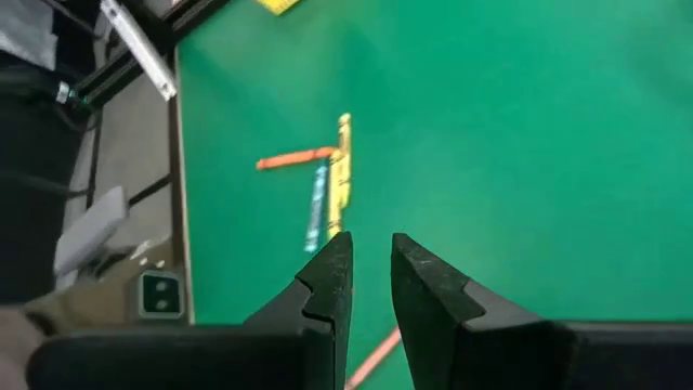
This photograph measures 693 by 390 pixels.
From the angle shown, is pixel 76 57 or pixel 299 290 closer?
pixel 299 290

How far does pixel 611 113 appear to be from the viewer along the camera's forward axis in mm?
235

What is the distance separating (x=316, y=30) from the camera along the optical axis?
16.15 inches

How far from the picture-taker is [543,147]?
247 mm

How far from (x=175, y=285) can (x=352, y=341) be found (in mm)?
193

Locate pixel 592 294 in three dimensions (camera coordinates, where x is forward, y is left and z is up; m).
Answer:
(0.205, -0.147, -0.060)

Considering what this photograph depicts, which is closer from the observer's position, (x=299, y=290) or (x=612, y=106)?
(x=299, y=290)

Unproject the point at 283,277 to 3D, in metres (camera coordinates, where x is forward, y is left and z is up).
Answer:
(0.309, 0.053, -0.075)

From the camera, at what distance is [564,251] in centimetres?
21.9

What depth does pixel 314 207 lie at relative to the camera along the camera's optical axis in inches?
12.30

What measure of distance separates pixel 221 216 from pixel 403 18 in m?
0.28

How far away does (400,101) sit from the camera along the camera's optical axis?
319 mm

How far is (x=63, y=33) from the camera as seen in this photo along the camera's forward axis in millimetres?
2526

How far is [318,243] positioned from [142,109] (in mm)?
412

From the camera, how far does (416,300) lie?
8.1 centimetres

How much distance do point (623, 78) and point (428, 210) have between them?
0.16 m

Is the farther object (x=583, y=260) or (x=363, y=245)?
(x=363, y=245)

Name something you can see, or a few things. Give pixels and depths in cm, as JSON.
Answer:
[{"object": "orange-yellow-blue group", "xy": [335, 178], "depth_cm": 31.3}]
